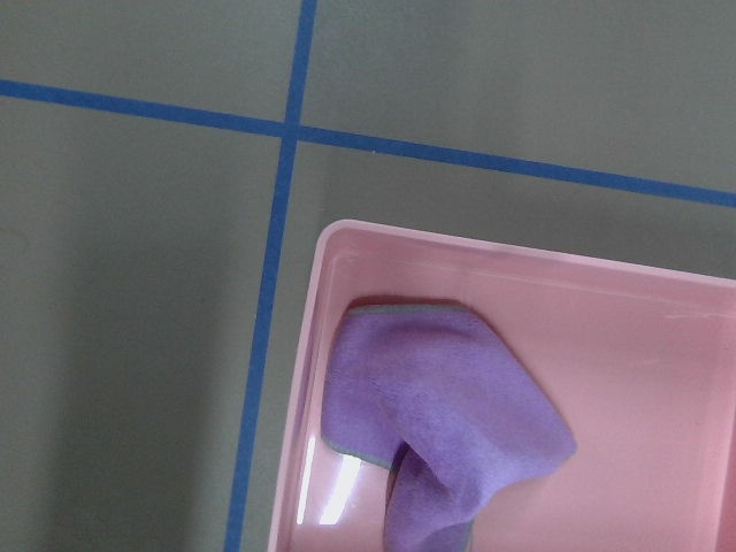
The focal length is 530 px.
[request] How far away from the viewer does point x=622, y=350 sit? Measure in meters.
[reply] approx. 0.372 m
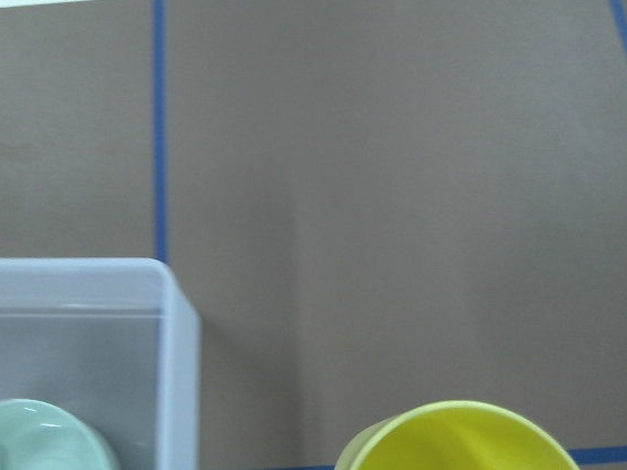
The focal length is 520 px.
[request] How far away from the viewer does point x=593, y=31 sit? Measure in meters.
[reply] approx. 0.452 m
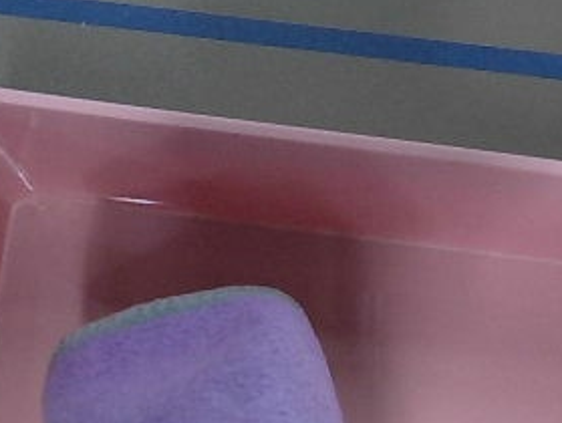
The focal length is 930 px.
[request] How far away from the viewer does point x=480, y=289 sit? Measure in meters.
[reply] approx. 0.362 m
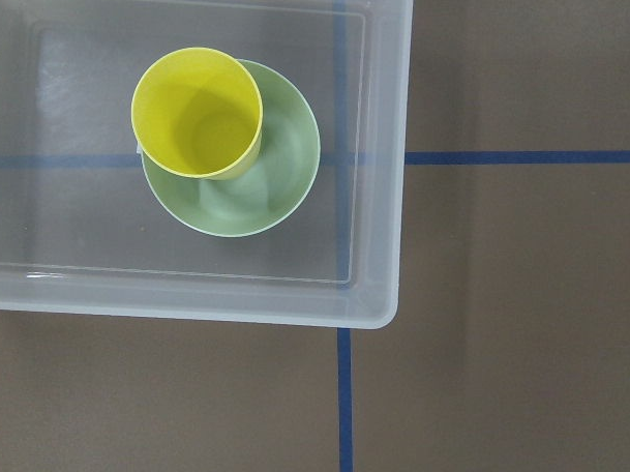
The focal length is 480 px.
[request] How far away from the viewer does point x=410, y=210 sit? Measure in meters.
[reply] approx. 0.374 m
